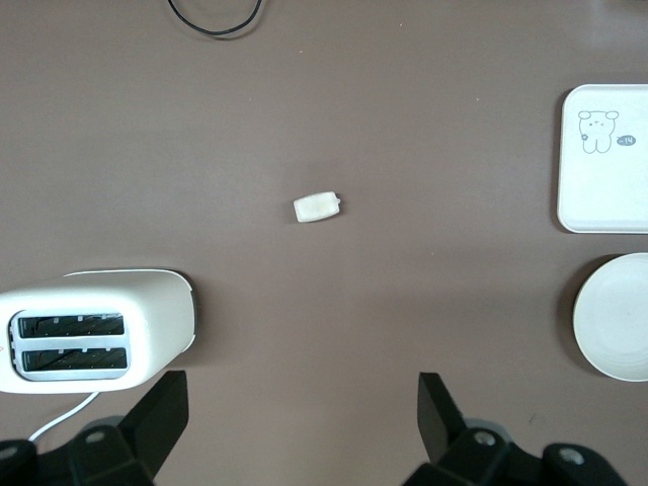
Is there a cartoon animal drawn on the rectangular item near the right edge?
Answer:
Yes, a little cartoon animal is drawn on it.
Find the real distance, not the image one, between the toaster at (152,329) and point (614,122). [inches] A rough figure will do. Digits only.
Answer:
28
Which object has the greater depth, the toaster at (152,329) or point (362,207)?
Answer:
point (362,207)
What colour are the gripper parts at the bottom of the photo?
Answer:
Black.
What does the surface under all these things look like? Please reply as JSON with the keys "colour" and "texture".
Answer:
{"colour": "greyish brown", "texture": "smooth"}
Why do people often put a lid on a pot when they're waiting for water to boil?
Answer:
A lid traps heat and steam, so the water boils sooner.
